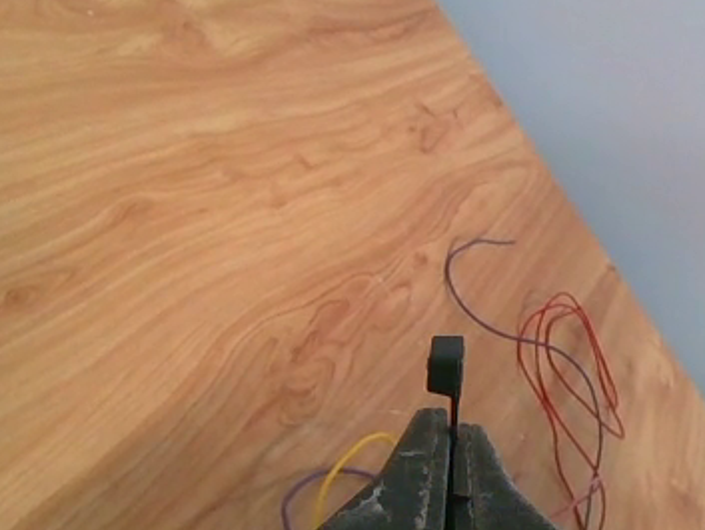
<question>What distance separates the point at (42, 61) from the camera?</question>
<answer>Approximately 12.1 inches.</answer>
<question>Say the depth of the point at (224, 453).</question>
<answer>Approximately 10.6 inches.</answer>
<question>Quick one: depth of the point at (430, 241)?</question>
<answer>Approximately 17.5 inches.</answer>
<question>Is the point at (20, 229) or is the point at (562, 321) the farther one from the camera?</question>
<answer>The point at (562, 321).</answer>
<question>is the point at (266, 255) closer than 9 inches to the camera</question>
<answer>No.</answer>
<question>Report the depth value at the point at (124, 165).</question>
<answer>Approximately 12.2 inches.</answer>
